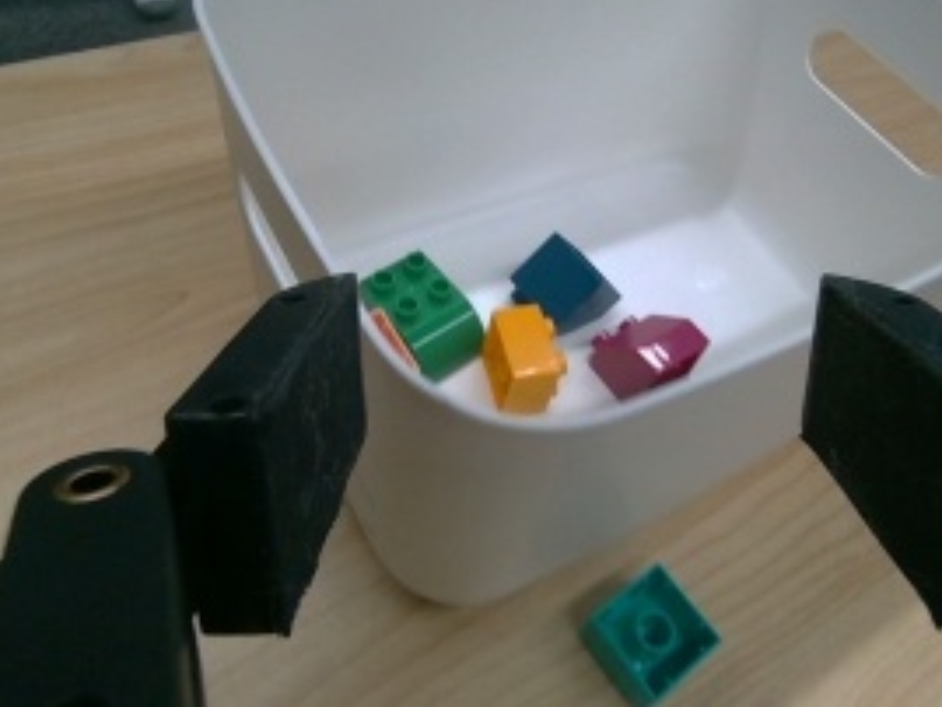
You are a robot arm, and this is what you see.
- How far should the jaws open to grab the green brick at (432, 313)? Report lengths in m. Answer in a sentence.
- The width across the green brick at (432, 313) works out to 0.029 metres.
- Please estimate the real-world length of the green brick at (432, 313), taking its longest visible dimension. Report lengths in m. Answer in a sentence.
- The span of the green brick at (432, 313) along its longest direction is 0.051 metres.
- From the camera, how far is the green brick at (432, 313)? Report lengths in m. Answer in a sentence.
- The green brick at (432, 313) appears at a camera distance of 0.298 metres.
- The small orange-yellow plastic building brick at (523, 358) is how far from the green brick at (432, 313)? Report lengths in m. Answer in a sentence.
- The green brick at (432, 313) and the small orange-yellow plastic building brick at (523, 358) are 0.040 metres apart.
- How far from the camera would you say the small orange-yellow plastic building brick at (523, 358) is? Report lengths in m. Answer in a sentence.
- Seen from the camera, the small orange-yellow plastic building brick at (523, 358) lies at a depth of 0.290 metres.
